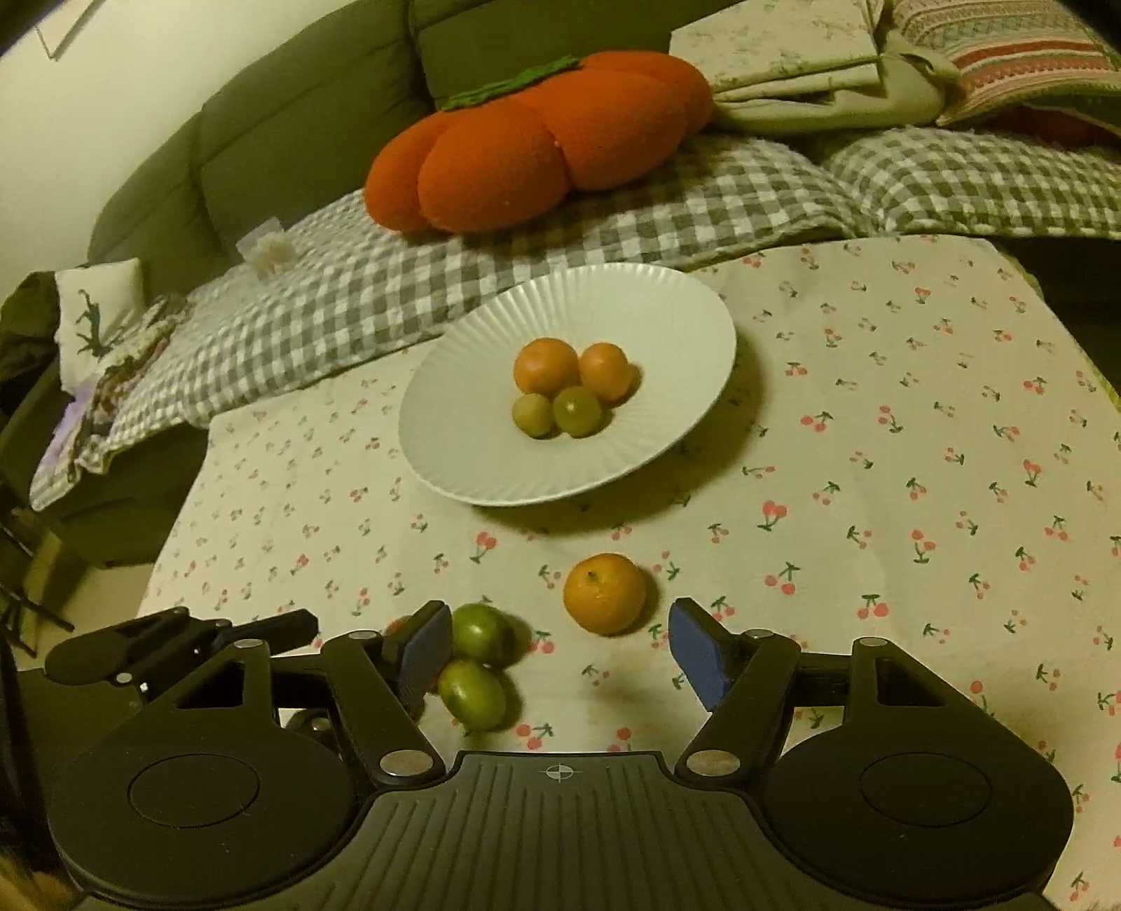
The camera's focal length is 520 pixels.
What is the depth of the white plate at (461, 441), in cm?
30.6
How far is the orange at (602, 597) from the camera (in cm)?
23.2
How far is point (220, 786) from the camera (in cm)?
4.4
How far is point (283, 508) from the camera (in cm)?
38.1
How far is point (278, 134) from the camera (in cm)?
75.9
